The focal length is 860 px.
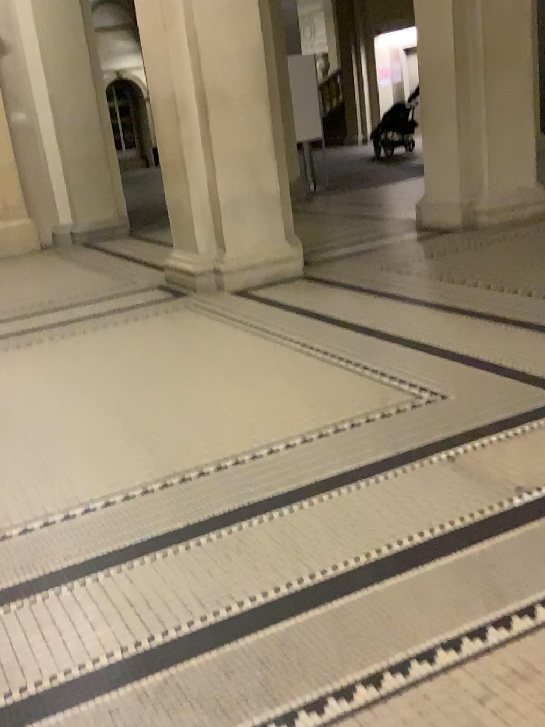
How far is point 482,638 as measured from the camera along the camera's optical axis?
7.14 feet

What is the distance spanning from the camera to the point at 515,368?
165 inches

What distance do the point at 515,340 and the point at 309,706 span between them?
302 centimetres

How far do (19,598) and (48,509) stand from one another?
0.66 meters

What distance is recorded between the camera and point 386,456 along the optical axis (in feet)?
11.0

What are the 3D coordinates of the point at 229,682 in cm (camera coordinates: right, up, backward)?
(-11, -80, -211)

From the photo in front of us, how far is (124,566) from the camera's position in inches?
109

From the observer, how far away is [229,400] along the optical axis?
4210mm

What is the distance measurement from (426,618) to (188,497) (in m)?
1.18

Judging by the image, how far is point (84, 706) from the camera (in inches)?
82.2

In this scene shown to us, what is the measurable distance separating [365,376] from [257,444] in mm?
910

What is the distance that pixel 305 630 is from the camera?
90.4 inches

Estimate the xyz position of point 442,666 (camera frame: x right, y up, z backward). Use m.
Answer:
(0.41, -0.74, -2.09)

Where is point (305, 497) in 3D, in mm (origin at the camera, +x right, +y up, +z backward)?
(119, -484, -3091)

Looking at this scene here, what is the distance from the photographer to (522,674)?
203 centimetres

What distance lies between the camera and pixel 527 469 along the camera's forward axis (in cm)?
309
